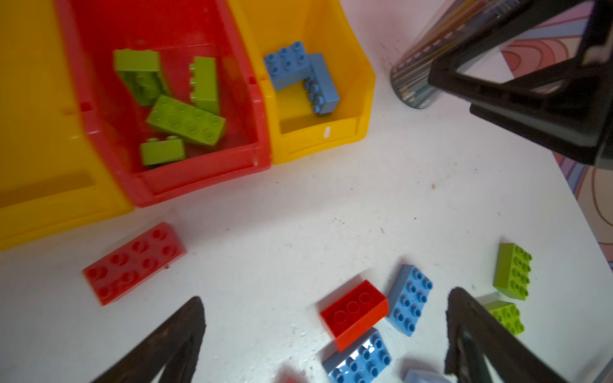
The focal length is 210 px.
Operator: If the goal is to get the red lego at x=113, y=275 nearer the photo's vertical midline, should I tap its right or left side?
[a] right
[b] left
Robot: [b]
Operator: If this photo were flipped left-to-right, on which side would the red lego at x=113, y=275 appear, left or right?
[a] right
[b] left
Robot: [a]
